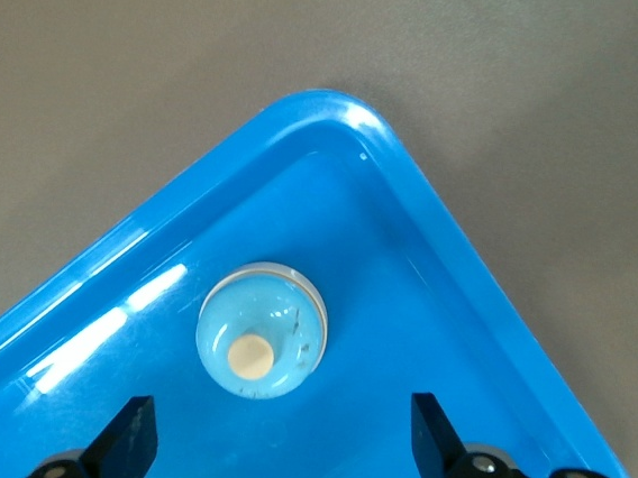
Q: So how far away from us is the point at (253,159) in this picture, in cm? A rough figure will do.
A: about 18 cm
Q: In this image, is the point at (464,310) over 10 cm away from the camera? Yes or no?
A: yes
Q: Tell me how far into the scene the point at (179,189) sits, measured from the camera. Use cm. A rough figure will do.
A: about 18 cm
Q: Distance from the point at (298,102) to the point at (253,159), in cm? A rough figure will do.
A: about 3 cm
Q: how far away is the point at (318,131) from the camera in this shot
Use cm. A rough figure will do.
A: about 19 cm
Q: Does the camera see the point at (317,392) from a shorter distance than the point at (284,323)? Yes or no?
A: no
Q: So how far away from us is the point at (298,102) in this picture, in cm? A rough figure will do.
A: about 18 cm
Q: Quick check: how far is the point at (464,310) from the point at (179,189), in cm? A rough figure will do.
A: about 14 cm
